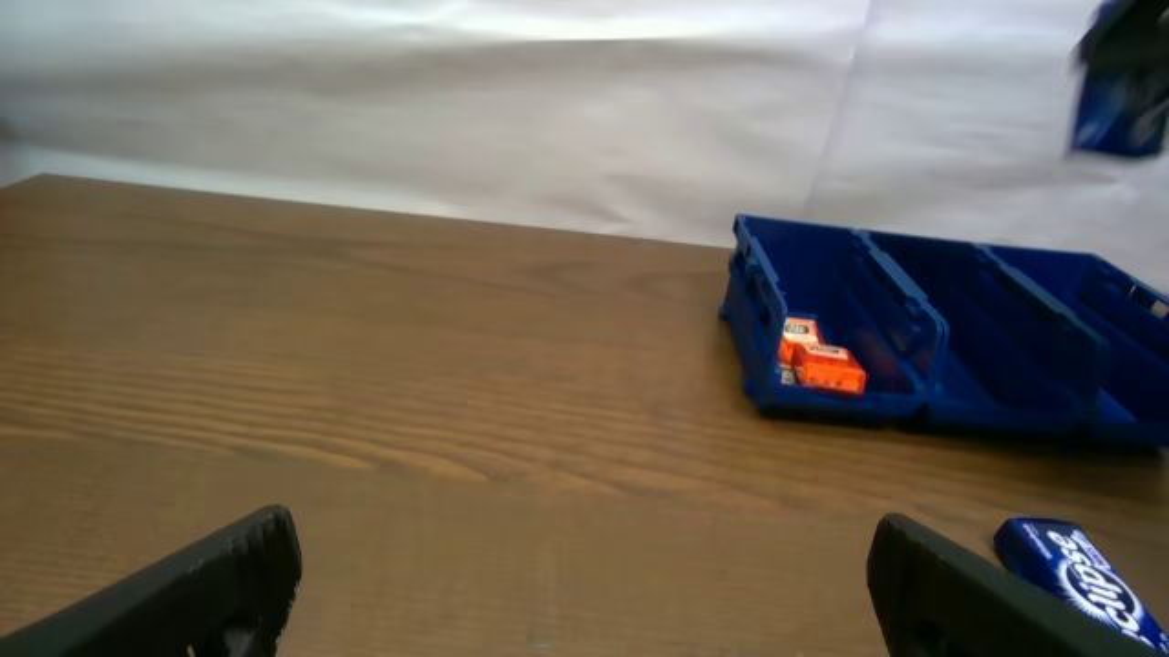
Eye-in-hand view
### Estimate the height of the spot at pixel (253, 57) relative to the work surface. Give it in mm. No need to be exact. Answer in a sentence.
It's 135 mm up.

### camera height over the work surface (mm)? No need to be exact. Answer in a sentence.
The camera is at 244 mm.

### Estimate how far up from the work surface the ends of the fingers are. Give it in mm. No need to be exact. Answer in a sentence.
The tips are 162 mm up.

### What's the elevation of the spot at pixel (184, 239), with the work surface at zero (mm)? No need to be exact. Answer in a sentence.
It's 0 mm up.

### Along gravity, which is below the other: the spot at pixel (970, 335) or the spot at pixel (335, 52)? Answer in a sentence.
It's the spot at pixel (970, 335).

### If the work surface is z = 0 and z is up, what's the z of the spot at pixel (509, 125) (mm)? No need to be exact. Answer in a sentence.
Its height is 99 mm.

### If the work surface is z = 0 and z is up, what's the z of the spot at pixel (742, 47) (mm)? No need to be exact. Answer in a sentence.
Its height is 189 mm.

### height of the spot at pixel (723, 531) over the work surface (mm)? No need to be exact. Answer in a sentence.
Its height is 0 mm.

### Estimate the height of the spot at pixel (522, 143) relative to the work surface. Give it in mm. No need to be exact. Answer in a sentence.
Its height is 83 mm.

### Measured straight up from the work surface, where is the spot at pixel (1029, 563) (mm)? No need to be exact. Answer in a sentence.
Its height is 16 mm.

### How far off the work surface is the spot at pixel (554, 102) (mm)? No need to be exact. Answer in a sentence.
It's 125 mm up.

